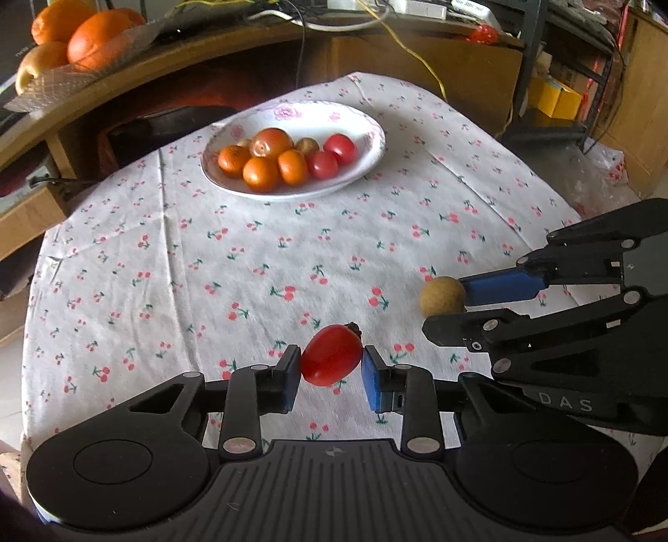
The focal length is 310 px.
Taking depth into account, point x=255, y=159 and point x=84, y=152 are 11.6 in apart.
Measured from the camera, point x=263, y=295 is 8.7 in away.
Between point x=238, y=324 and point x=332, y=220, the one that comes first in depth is point x=238, y=324.
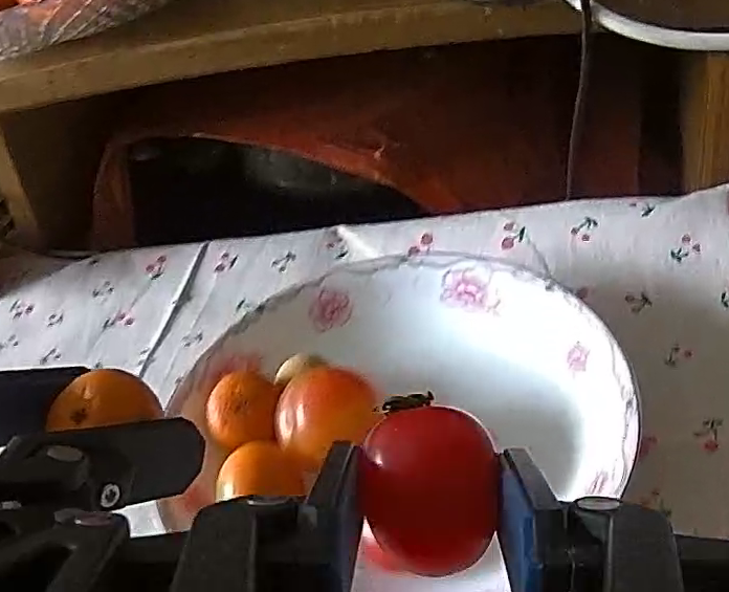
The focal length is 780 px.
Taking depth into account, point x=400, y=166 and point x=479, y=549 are 12.2 in apart.
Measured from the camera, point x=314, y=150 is 17.0 in away.
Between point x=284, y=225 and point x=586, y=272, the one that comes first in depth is point x=586, y=272.
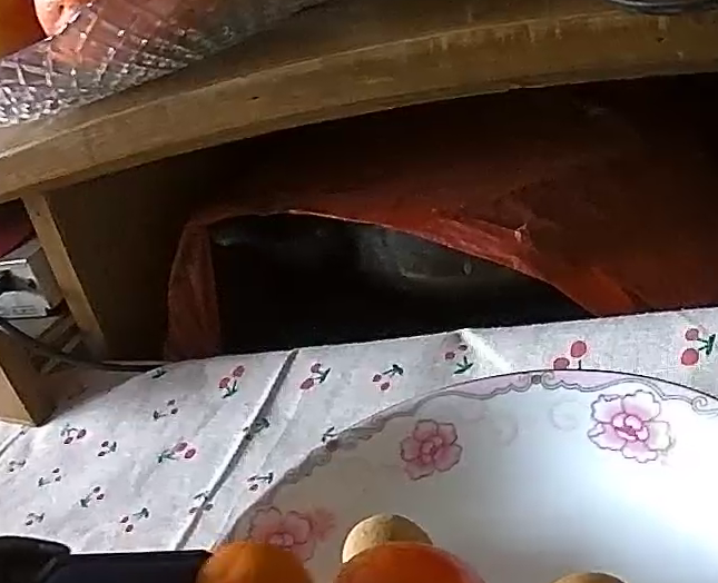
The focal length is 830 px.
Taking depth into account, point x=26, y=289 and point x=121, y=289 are 2.5 in apart.
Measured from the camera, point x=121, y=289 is 17.0 in away.
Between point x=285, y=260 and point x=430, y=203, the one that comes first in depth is point x=430, y=203.
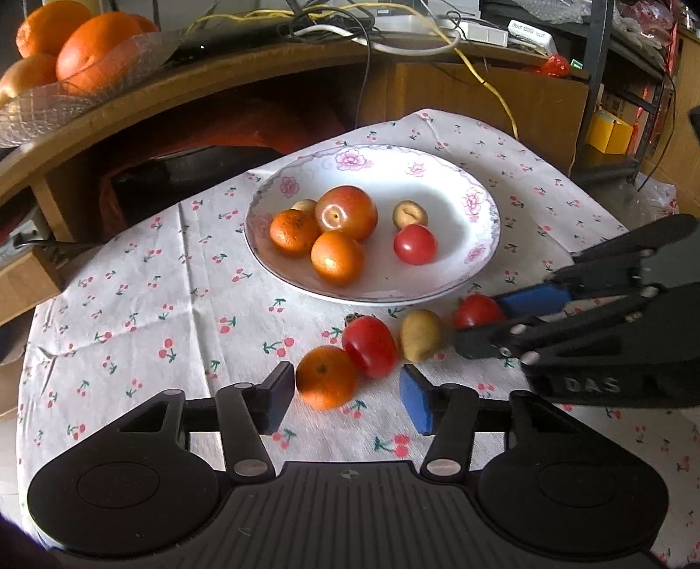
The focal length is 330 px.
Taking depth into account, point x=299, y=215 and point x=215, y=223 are 4.2 in apart.
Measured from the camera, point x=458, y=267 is 8.1 in away.
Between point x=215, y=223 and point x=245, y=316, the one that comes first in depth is point x=245, y=316.
